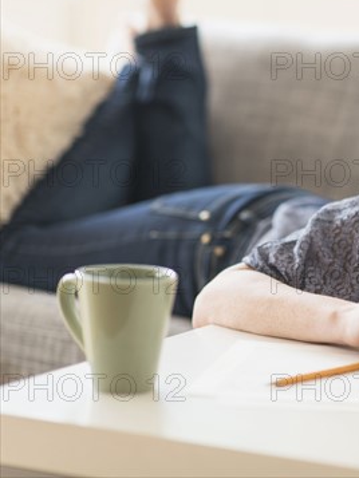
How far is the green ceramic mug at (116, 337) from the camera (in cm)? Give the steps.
Opposite edges: (116, 264), (116, 394)
Physical span ~ 11.8 cm
Span in the image = 394 - 264 = 130 px
Focal length ~ 2120 px
Depth = focal length * physical span / span in the image = 2120 * 11.8 / 130 = 192.4 cm
